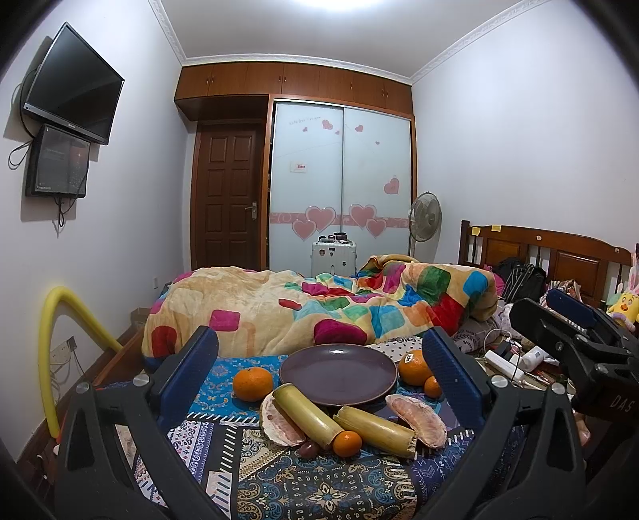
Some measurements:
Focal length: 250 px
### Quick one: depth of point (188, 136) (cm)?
~240.8 cm

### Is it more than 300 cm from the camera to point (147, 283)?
No

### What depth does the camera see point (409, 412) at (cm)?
~24.7 cm

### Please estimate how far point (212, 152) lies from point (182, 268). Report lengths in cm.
~142.5 cm

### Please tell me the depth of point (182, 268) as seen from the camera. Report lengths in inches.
~102.4 in

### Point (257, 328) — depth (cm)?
~65.7 cm

